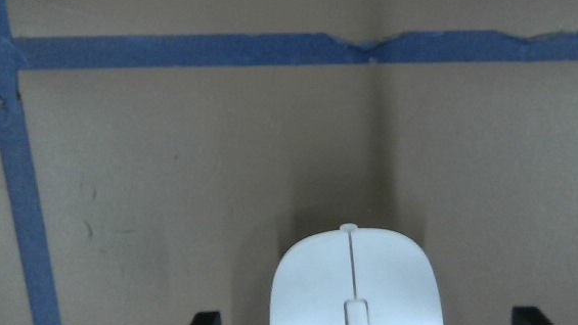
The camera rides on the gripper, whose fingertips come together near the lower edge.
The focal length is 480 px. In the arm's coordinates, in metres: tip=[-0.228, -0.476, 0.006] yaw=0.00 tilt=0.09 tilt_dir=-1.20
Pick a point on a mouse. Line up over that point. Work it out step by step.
Mouse: pixel (356, 311)
Spot straight below the gripper: (363, 319)
Error right in the picture ≈ -0.003 m
Error up in the picture ≈ 0.007 m
Picture right, in the arm's axes = (cos(yaw), sin(yaw)) = (cos(0.00), sin(0.00)) = (1.000, 0.000)
Picture up, in the arm's axes = (-sin(yaw), cos(yaw)) = (0.000, 1.000)
Move = error right × picture right + error up × picture up = -0.003 × (1.000, 0.000) + 0.007 × (0.000, 1.000) = (-0.003, 0.007) m
New position = tip + move = (-0.228, -0.476) + (-0.003, 0.007) = (-0.231, -0.469) m
Length of the move = √((-0.003)² + 0.007²) = 0.008 m
Lined up to begin with (within 0.02 m)? 0.008 < 0.02, so yes
